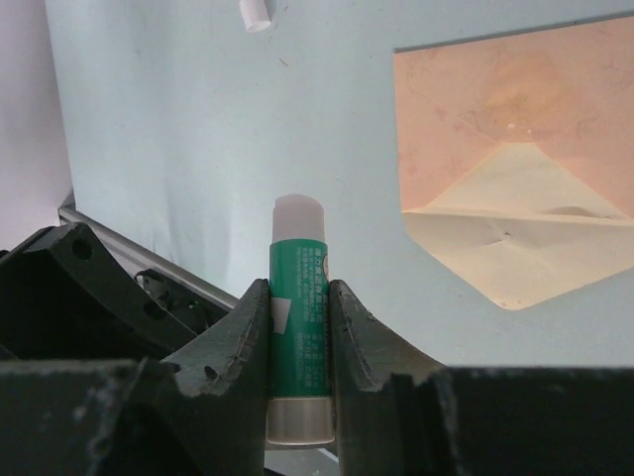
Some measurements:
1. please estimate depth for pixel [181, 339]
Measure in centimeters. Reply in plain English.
Its depth is about 15.3 cm.
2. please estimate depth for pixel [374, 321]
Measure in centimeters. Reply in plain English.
Its depth is about 10.4 cm.
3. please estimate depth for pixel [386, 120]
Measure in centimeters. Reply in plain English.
Its depth is about 31.0 cm.
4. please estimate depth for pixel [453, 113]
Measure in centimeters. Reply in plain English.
Its depth is about 28.3 cm.
